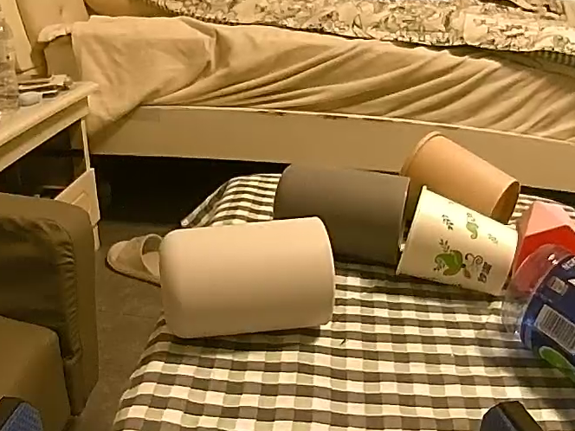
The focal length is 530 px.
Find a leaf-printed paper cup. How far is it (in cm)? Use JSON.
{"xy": [455, 251], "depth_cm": 36.3}
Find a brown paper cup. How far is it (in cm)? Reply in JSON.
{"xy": [460, 173], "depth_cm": 41.9}
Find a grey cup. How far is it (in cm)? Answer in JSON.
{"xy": [343, 212], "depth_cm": 39.9}
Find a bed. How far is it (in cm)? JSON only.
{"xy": [365, 67], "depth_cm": 121.7}
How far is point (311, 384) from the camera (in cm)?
30.3
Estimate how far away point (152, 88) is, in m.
1.31
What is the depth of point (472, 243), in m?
0.36
